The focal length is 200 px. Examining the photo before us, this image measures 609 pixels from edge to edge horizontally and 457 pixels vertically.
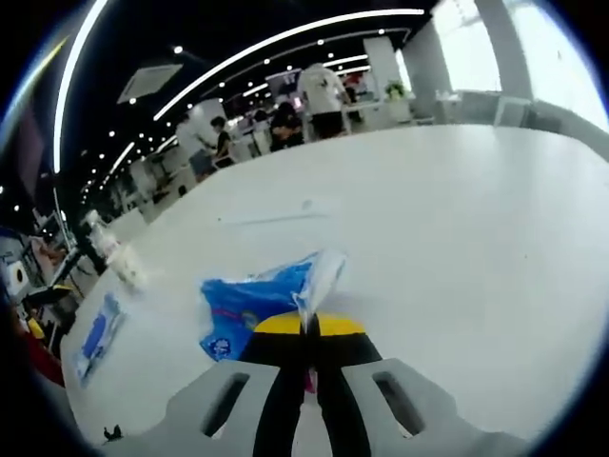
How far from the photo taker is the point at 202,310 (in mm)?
190

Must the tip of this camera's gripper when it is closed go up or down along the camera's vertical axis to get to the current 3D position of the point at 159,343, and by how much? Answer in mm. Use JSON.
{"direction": "down", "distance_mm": 83}

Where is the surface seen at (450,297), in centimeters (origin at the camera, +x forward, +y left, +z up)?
(12.3, -11.3, -5.8)

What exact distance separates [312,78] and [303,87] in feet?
0.535

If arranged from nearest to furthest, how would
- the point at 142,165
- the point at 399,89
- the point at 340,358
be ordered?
1. the point at 340,358
2. the point at 399,89
3. the point at 142,165

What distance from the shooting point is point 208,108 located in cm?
363.8

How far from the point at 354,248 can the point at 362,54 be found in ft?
18.788

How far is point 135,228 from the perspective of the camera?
59.49 inches

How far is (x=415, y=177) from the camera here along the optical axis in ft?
0.993

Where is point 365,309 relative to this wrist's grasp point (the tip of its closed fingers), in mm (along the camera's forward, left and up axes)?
(18, -34, -12)

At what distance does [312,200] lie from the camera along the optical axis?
13.27 inches

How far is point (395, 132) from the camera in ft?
2.052

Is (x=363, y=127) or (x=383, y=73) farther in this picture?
(x=383, y=73)

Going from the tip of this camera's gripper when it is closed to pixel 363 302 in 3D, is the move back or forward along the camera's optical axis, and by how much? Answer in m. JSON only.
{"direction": "forward", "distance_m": 0.025}

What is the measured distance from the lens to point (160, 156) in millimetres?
3654

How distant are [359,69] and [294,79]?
2.756m

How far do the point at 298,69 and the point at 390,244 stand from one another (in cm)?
320.8

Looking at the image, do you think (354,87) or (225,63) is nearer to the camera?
(225,63)

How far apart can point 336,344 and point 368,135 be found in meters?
0.745

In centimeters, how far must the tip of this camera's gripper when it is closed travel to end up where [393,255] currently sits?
9.4

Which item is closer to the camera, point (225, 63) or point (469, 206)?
point (469, 206)

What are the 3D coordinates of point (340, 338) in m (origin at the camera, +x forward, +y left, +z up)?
(0.080, -0.014, -0.051)

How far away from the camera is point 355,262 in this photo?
19.3cm

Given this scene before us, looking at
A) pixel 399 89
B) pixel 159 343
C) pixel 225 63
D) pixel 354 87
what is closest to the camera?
pixel 159 343

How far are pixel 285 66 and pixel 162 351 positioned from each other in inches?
226.29

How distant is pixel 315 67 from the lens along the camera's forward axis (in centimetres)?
188.7

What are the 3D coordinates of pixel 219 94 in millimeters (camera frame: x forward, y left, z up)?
(4037, 2286, 3342)
